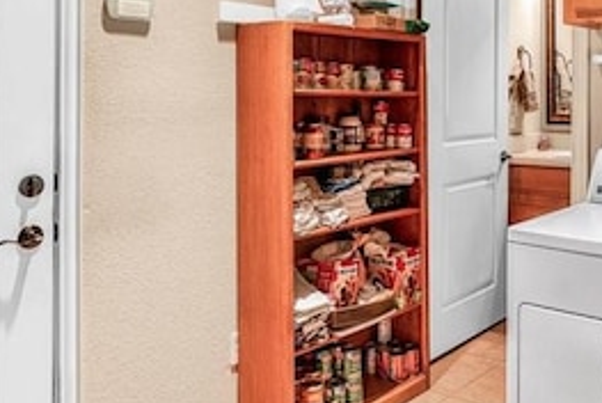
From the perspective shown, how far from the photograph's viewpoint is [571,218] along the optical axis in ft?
6.20

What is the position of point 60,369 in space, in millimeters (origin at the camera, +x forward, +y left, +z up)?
(2149, 631, -441)

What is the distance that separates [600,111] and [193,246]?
4.82ft

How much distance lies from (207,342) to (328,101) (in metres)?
0.96

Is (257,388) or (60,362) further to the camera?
(257,388)

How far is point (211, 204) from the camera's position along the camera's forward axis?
8.01 ft

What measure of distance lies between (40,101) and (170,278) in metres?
0.69

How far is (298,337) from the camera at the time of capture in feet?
8.18

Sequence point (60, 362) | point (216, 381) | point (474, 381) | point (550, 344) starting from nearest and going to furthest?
point (550, 344) < point (60, 362) < point (216, 381) < point (474, 381)

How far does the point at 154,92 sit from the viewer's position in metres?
2.23

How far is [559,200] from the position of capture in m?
3.40

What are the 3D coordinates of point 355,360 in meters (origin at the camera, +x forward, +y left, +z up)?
(2.73, -0.22, -0.59)

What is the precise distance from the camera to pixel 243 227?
2.51 meters

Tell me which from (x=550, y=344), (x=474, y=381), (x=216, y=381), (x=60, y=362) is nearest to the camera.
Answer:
(x=550, y=344)

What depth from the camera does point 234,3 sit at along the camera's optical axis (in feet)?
7.86

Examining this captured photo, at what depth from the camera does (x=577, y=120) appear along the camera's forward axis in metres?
2.40

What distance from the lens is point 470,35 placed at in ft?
10.6

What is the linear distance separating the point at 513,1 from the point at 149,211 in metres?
2.58

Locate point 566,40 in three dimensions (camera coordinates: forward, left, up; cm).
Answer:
(392, -160, 97)

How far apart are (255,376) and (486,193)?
1528 millimetres

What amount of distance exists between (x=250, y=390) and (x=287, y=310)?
1.15 feet

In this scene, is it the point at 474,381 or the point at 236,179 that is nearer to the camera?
the point at 236,179

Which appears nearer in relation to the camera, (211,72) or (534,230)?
(534,230)
